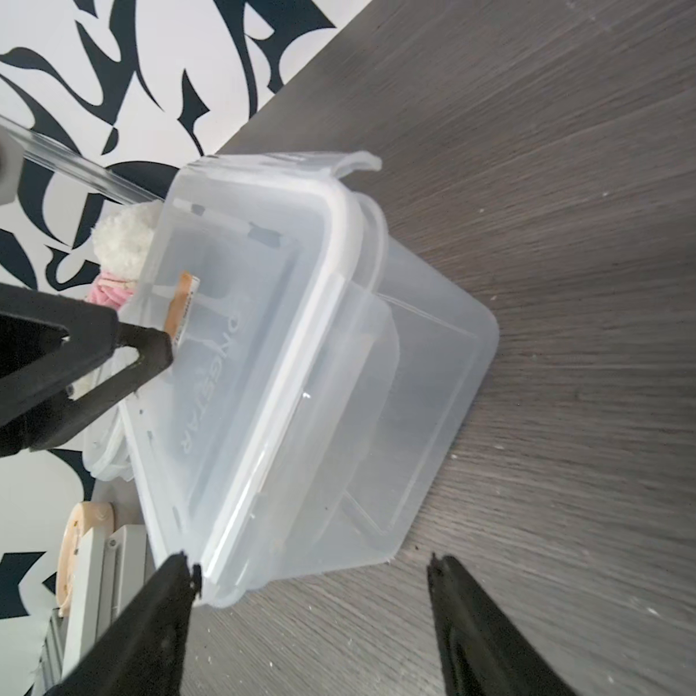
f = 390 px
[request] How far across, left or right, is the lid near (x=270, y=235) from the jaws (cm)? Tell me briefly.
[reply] For the lid near (x=270, y=235): 2.0 cm to the left.
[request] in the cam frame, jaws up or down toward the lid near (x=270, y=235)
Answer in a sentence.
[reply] Move up in the image.
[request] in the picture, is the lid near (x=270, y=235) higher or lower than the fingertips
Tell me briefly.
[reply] The lid near (x=270, y=235) is higher in the picture.
